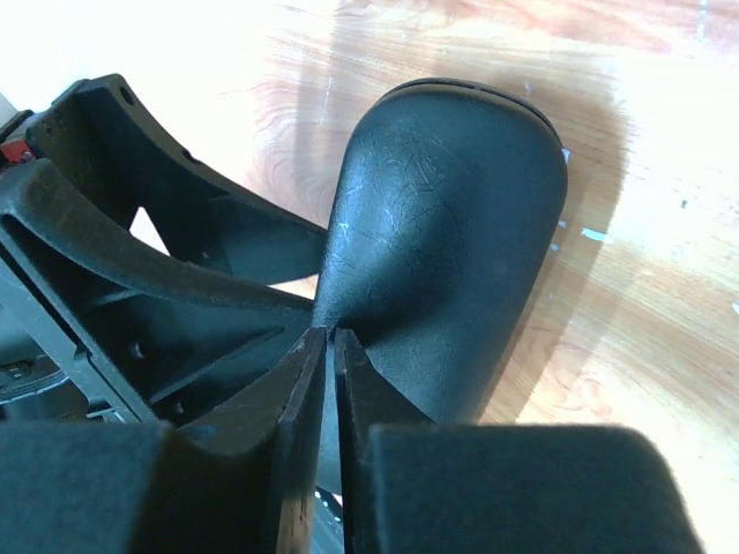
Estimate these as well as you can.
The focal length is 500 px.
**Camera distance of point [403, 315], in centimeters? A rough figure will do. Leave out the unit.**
14

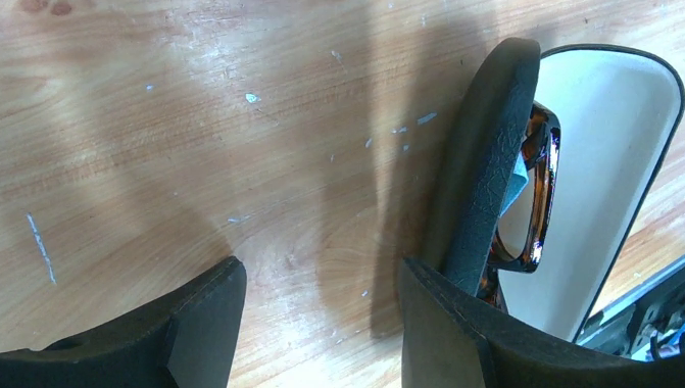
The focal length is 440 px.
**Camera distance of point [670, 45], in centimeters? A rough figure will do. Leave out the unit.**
24

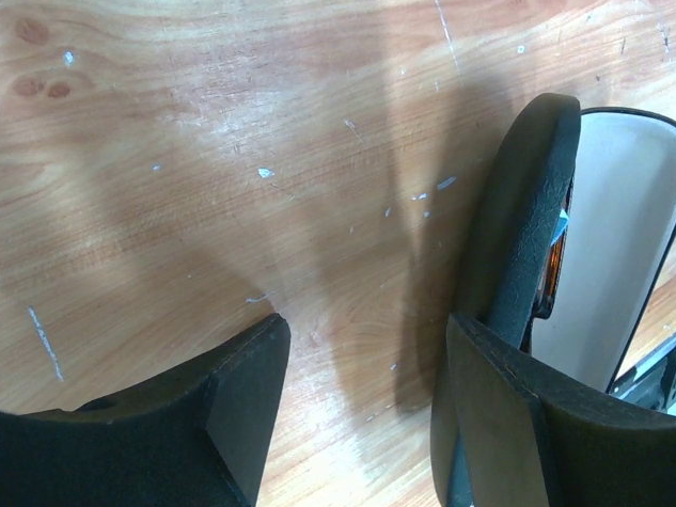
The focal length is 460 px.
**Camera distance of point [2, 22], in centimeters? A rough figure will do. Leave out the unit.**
9

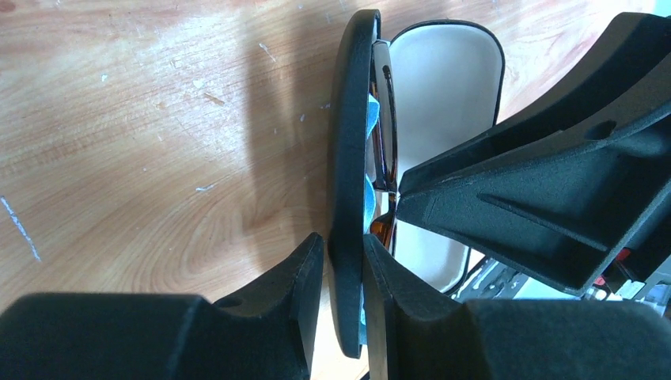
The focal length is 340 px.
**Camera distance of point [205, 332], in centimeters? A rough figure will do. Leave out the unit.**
3

